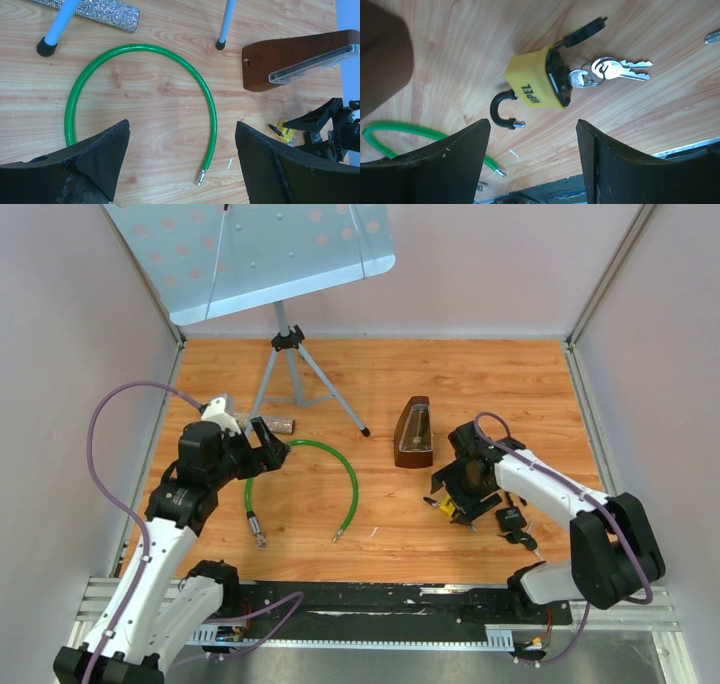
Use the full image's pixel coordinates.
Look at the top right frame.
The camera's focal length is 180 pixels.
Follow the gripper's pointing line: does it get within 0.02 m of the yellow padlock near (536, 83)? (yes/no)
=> no
